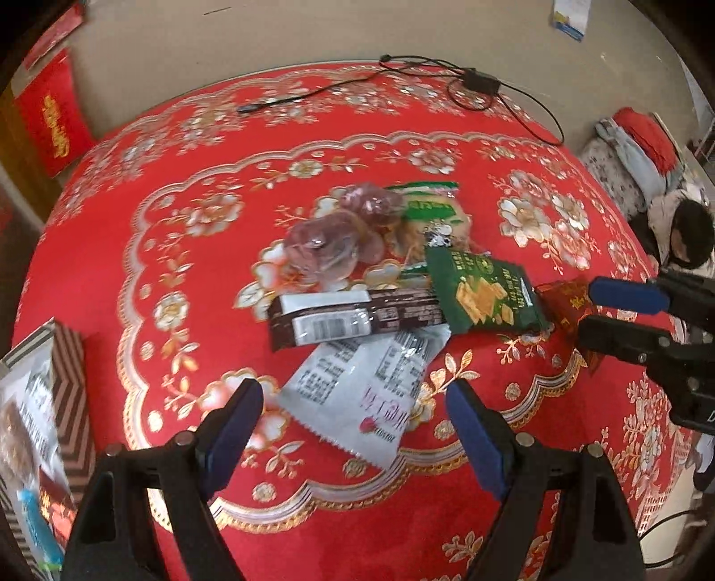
### the camera and the spot at pixel (368,198) less than 8 cm apart?
Nope.

### Say the depth of the spot at pixel (391,153). (Unit: centimetres) No need to be exact.
22 cm.

### Now determine: the spot at pixel (261,130) or the spot at pixel (488,370), which is farther from the camera?
The spot at pixel (261,130).

### Give an estimate of the distance between the spot at pixel (368,198) and the spot at pixel (429,390). (Unit: centimetres) No need to be exact.
11 cm.

### Distance from camera: which is greater, the spot at pixel (203,101) or the spot at pixel (429,390)?
The spot at pixel (203,101).

### How far is the spot at pixel (203,101) located from the spot at pixel (488,370)? (Unit: centimetres) No need to be exact.
49 cm.

